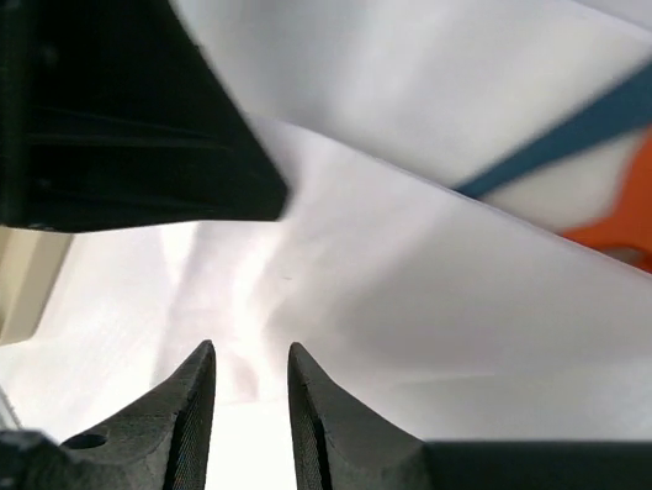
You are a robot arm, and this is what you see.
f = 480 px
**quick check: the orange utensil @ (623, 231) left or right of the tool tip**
right

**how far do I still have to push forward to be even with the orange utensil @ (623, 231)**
about 9mm

